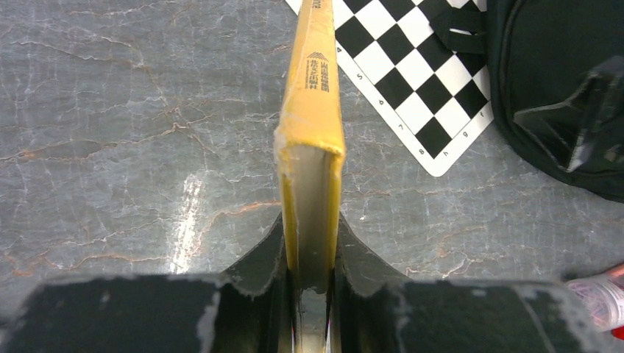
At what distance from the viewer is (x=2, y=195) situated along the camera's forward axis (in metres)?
0.269

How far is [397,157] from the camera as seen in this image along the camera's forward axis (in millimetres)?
362

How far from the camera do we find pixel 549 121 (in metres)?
0.286

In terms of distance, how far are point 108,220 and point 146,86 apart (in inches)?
5.10

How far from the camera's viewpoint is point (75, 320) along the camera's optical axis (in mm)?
31

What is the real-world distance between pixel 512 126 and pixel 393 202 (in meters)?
0.166

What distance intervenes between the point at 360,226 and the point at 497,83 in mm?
228

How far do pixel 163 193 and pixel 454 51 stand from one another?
1.203ft

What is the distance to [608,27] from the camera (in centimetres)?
35.6

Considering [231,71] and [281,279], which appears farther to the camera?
[231,71]

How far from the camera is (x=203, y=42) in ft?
1.039

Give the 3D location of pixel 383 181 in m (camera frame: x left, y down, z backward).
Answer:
(-0.074, 0.004, -0.356)

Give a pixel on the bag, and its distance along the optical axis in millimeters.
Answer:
(559, 81), 348 millimeters

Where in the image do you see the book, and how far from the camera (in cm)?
(313,111), 6.7 cm

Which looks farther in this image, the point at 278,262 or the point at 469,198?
the point at 469,198

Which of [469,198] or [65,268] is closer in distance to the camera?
[65,268]

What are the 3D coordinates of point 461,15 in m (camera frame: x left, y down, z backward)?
(-0.177, -0.200, -0.386)

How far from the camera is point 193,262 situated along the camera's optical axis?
0.303 metres

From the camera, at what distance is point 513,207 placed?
39.8cm
